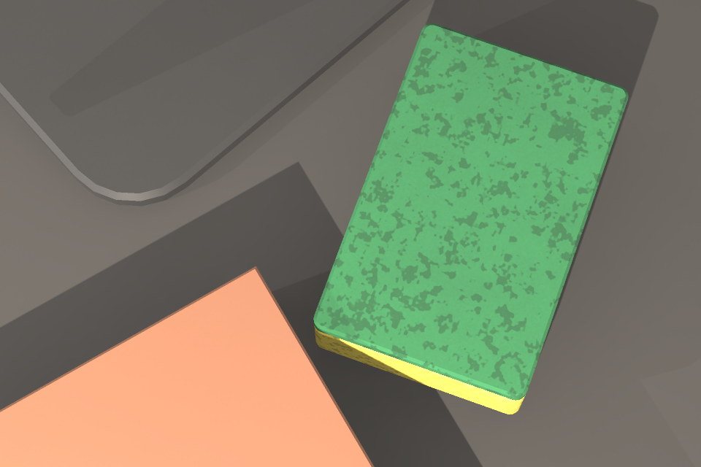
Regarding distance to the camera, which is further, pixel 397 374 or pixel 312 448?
pixel 397 374

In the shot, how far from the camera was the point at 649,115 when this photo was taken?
25.80 inches

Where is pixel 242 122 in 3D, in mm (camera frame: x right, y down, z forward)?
(-35, -36, 645)

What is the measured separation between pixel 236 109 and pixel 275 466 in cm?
12.6

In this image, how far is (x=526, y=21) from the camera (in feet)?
2.179

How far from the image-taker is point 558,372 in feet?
2.076

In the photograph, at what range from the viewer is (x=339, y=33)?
0.653 meters

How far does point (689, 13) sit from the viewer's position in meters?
0.665

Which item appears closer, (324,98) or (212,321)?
(212,321)

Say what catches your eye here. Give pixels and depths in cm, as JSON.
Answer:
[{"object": "sponge", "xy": [469, 218], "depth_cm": 61.3}]

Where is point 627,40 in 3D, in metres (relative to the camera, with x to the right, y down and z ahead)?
(0.093, -0.065, 0.662)

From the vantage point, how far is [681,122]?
0.655 m

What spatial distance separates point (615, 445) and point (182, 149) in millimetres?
169

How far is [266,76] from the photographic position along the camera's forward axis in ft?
2.128

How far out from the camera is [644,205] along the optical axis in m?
0.647

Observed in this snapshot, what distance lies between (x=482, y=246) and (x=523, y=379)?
0.142 feet

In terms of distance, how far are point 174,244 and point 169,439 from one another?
3.19 inches
